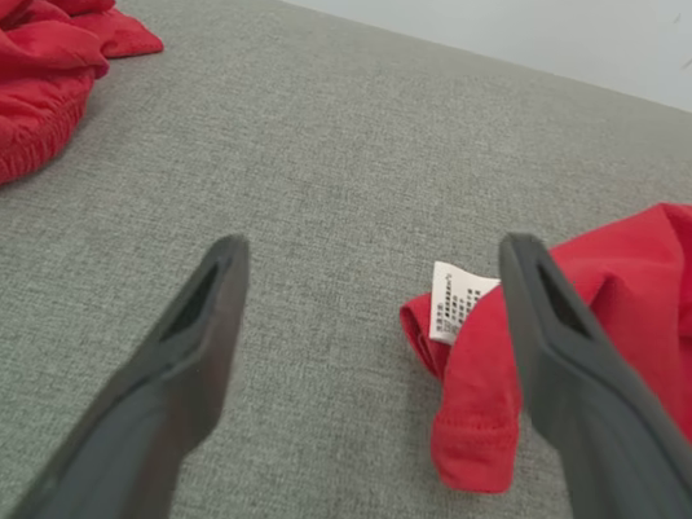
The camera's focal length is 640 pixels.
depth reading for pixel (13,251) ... 20.4 cm
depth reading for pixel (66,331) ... 18.9 cm
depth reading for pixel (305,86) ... 31.5 cm
